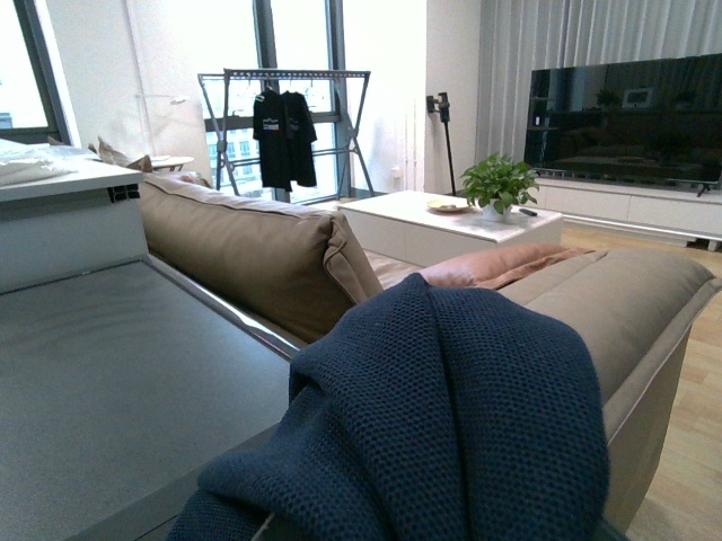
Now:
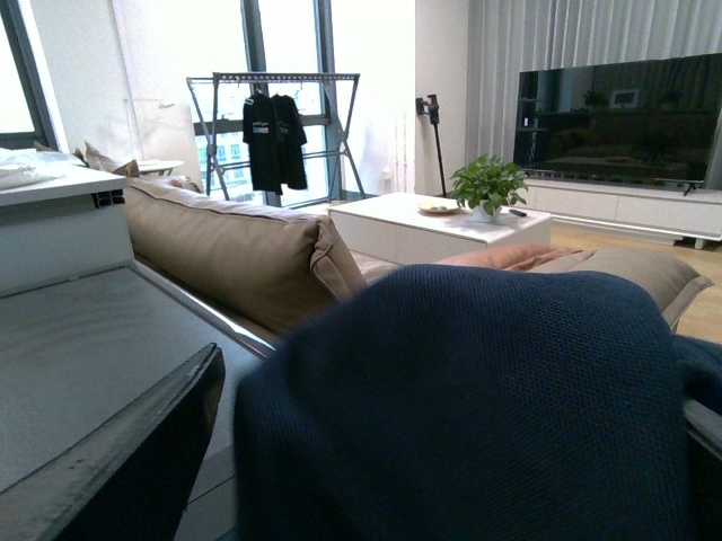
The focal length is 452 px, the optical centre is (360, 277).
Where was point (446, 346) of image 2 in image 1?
moved
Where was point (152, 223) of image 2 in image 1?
[165, 218]
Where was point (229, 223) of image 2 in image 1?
[242, 219]
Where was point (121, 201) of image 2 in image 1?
[136, 195]
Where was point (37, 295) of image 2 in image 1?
[54, 288]
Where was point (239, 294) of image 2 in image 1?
[252, 290]
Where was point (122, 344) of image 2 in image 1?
[139, 337]
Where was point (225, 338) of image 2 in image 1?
[240, 333]
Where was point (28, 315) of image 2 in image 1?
[46, 307]
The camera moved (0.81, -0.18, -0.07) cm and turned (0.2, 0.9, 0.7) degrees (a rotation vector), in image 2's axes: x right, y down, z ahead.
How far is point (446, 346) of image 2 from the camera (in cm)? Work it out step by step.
Same point in image 1: it moved, so can't triangulate
Estimated depth ≈ 8.4 cm
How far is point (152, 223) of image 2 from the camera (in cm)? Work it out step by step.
Same point in image 1: (165, 218)
Lens distortion: small
Corrected for the turn = (165, 218) rotated by (-0.2, -0.9, -0.7) degrees = (156, 222)
Parallax in x = 156 − 152 = 4 px, too small to triangulate
Estimated depth ≈ 89.9 cm
